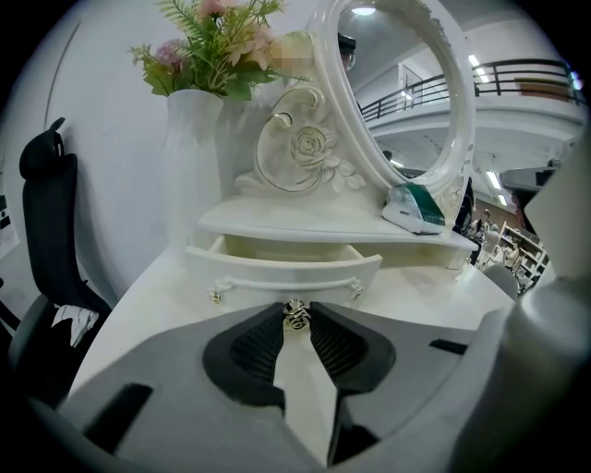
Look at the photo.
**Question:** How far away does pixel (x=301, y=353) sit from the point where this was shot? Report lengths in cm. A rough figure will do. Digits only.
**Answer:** 12

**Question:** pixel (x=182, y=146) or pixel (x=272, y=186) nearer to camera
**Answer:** pixel (x=182, y=146)

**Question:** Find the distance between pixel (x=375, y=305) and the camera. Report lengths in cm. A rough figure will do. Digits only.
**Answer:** 18

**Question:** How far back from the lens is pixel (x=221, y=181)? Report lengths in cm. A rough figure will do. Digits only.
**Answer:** 20

